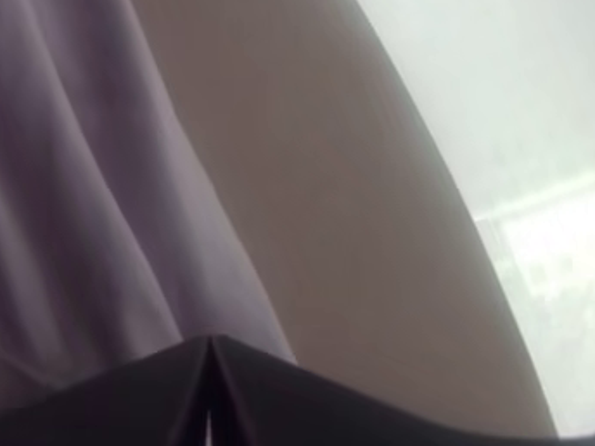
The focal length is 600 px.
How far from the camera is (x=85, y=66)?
166 mm

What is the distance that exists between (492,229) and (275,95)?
17.6cm

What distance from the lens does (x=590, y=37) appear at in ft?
1.248

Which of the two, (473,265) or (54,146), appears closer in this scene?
(54,146)

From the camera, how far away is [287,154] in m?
0.259

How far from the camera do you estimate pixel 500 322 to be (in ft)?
1.127

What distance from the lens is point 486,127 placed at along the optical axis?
406 millimetres

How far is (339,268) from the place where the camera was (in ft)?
0.857

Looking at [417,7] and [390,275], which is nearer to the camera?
[390,275]

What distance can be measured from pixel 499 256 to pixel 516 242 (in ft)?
0.106

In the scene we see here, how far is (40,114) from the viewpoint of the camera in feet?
0.469

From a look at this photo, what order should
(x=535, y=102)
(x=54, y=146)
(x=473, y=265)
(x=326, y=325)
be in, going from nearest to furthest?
1. (x=54, y=146)
2. (x=326, y=325)
3. (x=473, y=265)
4. (x=535, y=102)

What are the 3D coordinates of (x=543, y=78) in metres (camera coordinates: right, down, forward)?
(0.187, -0.104, 0.409)

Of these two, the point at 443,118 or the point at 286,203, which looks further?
the point at 443,118

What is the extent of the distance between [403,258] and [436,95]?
4.87 inches

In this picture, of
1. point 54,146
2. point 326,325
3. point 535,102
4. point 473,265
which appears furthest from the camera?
point 535,102

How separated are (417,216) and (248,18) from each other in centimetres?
13.4

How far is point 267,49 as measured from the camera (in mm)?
270

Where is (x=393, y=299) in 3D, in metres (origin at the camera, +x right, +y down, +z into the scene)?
(0.046, 0.037, 0.280)

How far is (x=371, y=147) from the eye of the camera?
11.82 inches

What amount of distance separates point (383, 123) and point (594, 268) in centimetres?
24.6

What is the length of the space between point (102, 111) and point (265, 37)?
0.127m

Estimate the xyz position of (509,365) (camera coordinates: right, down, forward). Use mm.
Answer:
(130, 86, 339)
